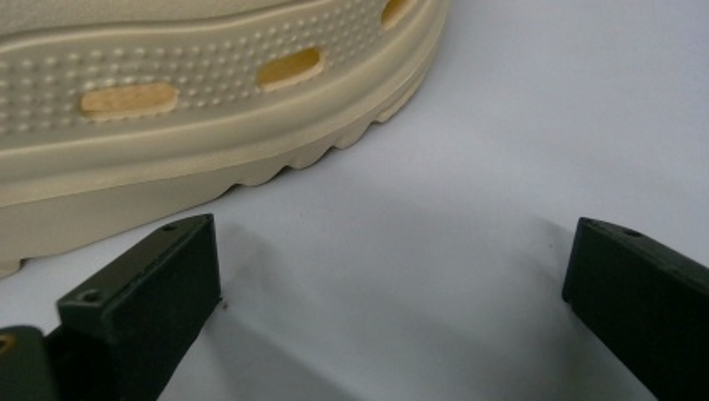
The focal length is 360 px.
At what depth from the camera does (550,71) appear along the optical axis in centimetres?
13.8

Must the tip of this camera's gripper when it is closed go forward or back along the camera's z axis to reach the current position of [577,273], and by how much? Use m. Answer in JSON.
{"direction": "back", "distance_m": 0.033}

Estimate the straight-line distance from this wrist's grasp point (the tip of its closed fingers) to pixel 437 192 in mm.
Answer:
20

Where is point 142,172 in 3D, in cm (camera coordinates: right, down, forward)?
(-5.2, -0.7, 8.9)

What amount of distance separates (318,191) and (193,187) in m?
0.036

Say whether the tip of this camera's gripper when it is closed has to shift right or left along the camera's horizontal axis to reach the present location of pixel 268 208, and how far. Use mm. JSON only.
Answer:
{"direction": "left", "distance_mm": 35}

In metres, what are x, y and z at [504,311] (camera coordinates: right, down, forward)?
(0.041, 0.030, 0.098)

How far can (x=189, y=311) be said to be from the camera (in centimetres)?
7.1

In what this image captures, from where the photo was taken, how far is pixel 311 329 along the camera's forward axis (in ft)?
0.314

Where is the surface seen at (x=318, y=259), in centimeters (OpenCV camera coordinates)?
(-1.0, 1.7, 10.5)

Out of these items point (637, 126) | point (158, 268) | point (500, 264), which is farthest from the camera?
point (637, 126)

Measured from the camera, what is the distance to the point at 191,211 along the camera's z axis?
4.29 inches

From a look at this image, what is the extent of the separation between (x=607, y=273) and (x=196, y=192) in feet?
0.332

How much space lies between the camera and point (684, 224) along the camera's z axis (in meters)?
0.109

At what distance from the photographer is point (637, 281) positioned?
0.065 metres

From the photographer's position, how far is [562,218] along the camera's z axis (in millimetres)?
110

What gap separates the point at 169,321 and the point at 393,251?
6.1cm

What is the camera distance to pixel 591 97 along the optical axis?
132 mm

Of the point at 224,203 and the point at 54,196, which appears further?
the point at 224,203

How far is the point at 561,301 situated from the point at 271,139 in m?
0.091

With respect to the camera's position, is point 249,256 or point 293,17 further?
point 249,256

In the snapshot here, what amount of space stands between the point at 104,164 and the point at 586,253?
0.358 ft

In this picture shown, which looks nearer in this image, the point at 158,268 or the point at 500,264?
the point at 158,268

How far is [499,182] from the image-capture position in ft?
0.380

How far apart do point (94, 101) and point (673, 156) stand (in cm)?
16.7

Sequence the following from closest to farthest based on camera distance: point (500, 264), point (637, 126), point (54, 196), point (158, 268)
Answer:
point (158, 268) < point (54, 196) < point (500, 264) < point (637, 126)

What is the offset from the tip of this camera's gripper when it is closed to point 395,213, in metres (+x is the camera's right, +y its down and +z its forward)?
(0.004, -0.003, -0.001)
